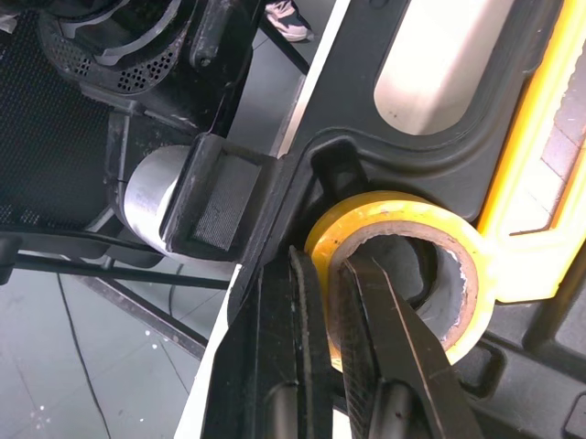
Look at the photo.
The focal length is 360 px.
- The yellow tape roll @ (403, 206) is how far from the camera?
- About 3.4 in from the camera.
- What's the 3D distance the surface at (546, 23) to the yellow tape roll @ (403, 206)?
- Around 2.6 in.
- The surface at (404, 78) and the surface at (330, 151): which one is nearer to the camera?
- That would be the surface at (330, 151).
